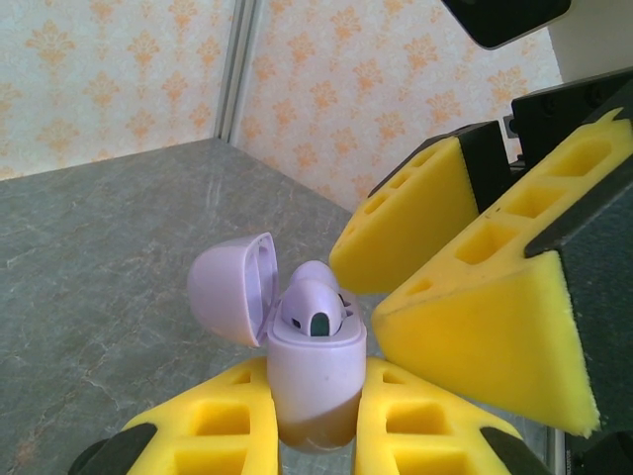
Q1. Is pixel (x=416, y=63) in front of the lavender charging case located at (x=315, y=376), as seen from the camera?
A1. No

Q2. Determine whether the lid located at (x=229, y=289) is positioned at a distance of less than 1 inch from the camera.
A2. No

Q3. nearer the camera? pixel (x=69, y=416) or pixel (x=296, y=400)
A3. Pixel (x=296, y=400)

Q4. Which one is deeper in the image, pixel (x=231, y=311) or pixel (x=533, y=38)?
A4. Pixel (x=533, y=38)

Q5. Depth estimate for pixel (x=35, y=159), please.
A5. Around 21.6 inches

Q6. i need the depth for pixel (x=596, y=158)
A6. Around 2.9 inches

